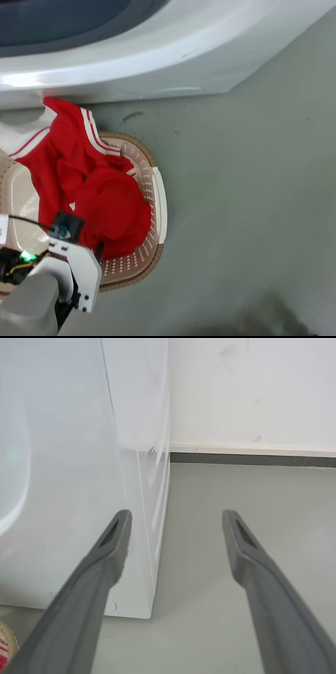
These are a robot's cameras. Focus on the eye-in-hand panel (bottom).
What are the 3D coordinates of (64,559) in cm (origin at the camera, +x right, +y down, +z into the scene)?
(-14.1, 7.3, 31.6)

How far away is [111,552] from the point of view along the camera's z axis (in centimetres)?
8.5

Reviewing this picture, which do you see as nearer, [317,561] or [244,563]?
[244,563]

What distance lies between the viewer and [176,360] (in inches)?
25.97

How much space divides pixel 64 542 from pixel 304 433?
79.9 centimetres

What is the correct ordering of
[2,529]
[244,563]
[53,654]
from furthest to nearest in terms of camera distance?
[2,529] > [244,563] > [53,654]

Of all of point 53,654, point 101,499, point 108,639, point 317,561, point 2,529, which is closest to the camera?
point 53,654

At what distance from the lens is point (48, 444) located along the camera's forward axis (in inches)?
7.53

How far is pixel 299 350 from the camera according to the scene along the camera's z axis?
602 mm

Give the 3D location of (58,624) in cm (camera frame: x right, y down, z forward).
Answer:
(-2.9, 3.1, 6.1)

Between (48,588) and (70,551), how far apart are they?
0.143 meters

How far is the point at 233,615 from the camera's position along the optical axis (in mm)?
477

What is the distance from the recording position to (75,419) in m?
0.174

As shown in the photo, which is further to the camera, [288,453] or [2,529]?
[288,453]

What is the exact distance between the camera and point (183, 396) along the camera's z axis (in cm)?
72.8

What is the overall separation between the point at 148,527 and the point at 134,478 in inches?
5.01

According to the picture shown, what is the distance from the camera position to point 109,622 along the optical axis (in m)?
0.473

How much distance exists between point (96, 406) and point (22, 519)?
0.170 meters

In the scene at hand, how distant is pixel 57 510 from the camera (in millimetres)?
247

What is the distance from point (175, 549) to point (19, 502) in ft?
1.360

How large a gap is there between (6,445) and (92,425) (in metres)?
0.105

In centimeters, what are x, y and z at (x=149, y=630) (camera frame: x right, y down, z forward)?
(-3.7, 24.8, 46.1)

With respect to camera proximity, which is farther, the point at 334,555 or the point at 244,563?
the point at 334,555
